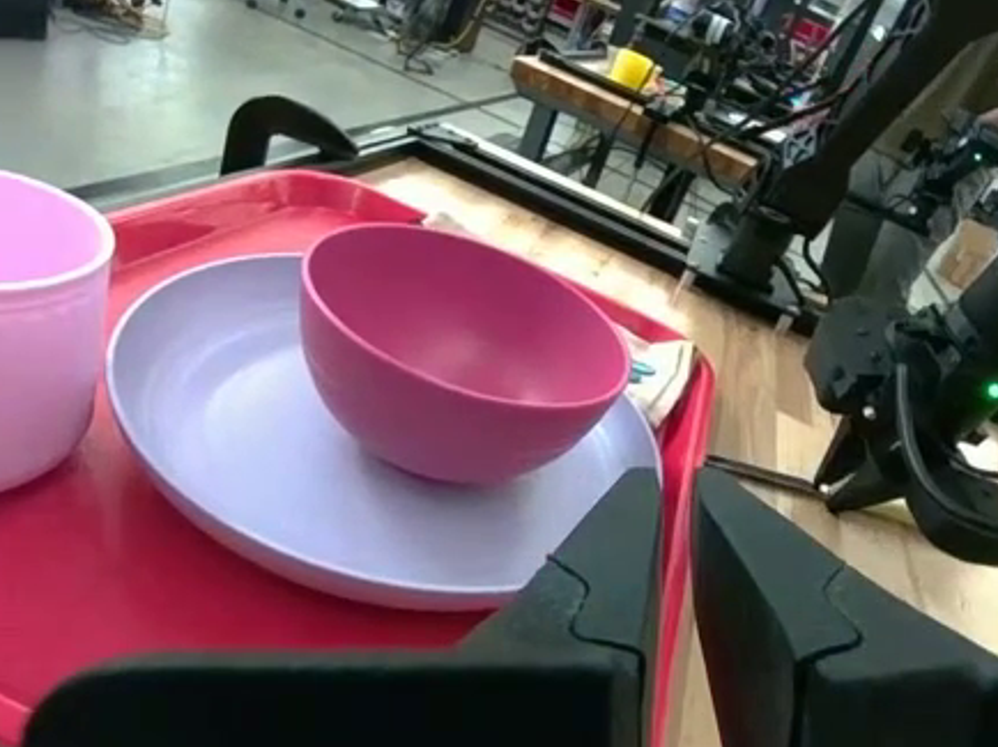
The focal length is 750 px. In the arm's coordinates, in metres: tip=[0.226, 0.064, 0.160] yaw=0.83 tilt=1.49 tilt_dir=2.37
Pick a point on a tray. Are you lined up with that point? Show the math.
Tray: at (49, 578)
Going straight down, the gripper lands: below the image
Offset right in the image ≈ -0.153 m
Offset up in the image ≈ 0.103 m
Image right, in the arm's axes = (cos(yaw), sin(yaw)) = (cos(0.83), sin(0.83)) = (0.675, 0.738)
Image up, in the arm's axes = (-sin(yaw), cos(yaw)) = (-0.738, 0.675)
Move = offset right × image right + offset up × image up = -0.153 × (0.675, 0.738) + 0.103 × (-0.738, 0.675) = (-0.179, -0.043) m
Target = tip + move = (0.226, 0.064) + (-0.179, -0.043) = (0.047, 0.021) m
Distance to move = √((-0.179)² + (-0.043)²) = 0.184 m
Lined up (within 0.02 m)? 0.184 ≥ 0.02, so no
